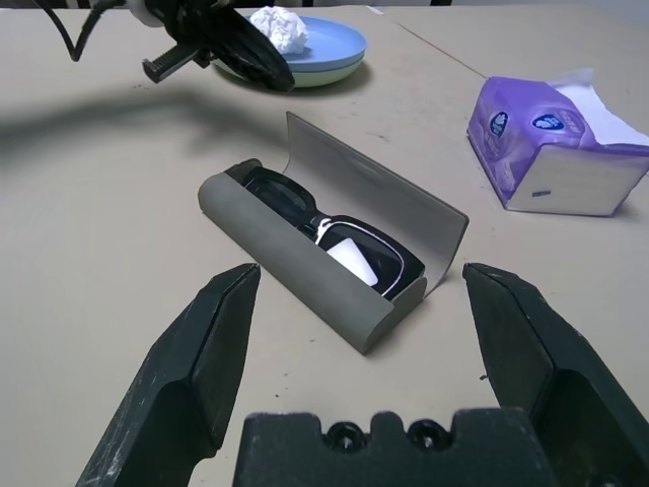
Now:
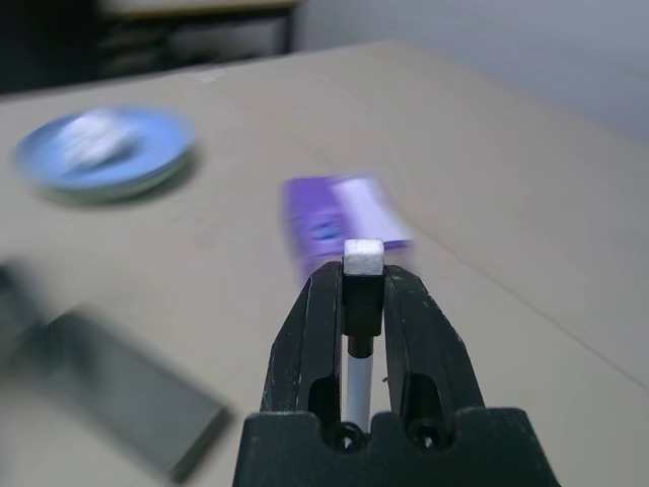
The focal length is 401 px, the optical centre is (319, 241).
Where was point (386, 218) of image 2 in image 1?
[623, 123]
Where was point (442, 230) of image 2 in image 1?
out of view
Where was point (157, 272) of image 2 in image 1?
hidden
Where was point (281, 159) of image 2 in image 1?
[459, 84]
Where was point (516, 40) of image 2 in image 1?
out of view
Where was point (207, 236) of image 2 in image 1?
[383, 133]
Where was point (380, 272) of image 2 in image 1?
on the gripper
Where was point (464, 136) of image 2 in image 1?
out of view
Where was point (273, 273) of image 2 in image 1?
[459, 178]
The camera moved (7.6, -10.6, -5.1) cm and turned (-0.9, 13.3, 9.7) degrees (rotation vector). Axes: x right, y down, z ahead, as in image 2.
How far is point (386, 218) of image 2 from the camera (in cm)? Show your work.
In image 1: (623, 123)
Lens distortion: small
With the camera's turn undone = (623, 123) rotated by (0.9, -13.3, -9.7) degrees = (477, 95)
Parallax in y = 95 - 218 = -123 px
Pixels from centre = 95 - 241 = -146 px
Depth = (focal length × move down - pixels from centre × move ahead) / parallax = (401 × (-10.6) - (-146) × (-5.1)) / (-123) = (-4250.6 - 744.6) / (-123) = -4995.2 / (-123) = 40.6 cm
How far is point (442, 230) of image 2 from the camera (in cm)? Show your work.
In image 1: out of view, so can't triangulate
Estimated depth ≈ 50.8 cm
